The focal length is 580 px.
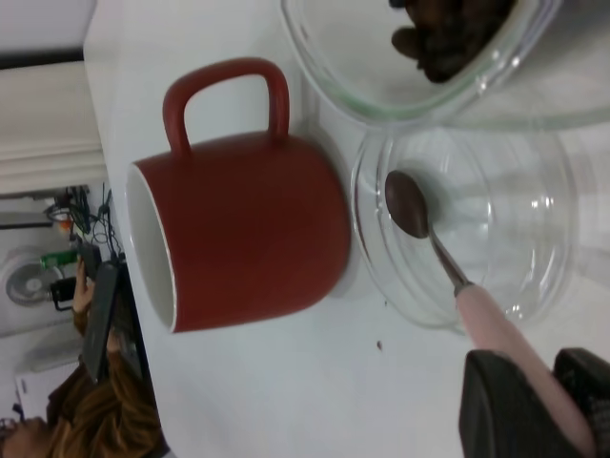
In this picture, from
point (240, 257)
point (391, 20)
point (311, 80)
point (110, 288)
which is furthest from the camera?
point (110, 288)

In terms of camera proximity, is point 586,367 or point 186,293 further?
point 186,293

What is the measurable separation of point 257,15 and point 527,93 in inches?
7.25

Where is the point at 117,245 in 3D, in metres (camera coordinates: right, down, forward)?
(-0.414, 0.026, 1.325)

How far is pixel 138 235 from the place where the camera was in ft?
0.96

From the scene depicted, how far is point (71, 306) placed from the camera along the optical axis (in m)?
2.16

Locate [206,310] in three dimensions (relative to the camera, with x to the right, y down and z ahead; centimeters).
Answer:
(-3.9, 3.2, 24.4)

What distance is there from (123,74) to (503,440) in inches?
24.04

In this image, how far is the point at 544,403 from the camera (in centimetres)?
11.2

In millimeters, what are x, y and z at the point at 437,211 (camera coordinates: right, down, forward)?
(51, -8, 215)

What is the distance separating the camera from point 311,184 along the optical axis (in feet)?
0.85

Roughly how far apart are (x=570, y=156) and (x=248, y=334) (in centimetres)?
31.3

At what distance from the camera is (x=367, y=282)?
270 millimetres

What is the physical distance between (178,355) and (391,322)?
45.8 cm

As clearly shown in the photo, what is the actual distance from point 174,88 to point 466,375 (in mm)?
175

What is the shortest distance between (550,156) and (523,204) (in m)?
0.02

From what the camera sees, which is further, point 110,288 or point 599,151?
point 110,288

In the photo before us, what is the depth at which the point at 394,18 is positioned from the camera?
213 millimetres

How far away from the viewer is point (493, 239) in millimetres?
194

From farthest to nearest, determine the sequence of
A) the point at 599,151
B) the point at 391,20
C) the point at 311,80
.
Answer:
the point at 311,80, the point at 391,20, the point at 599,151

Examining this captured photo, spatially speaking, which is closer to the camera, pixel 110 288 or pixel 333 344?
pixel 333 344

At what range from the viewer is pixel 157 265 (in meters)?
0.29

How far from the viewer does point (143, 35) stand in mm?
521
